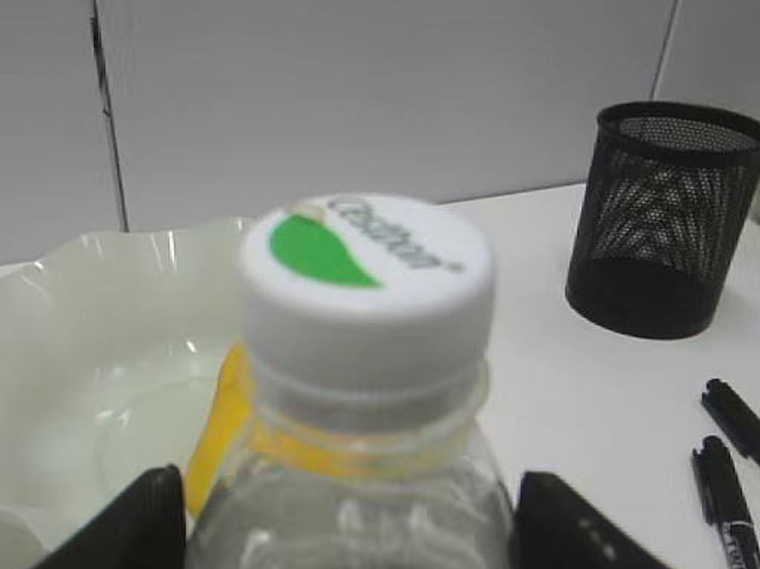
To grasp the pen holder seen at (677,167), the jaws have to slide right.
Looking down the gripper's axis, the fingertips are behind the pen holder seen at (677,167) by 9.5 in.
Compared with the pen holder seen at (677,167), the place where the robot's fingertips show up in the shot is lower.
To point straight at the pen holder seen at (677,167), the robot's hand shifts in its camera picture up.
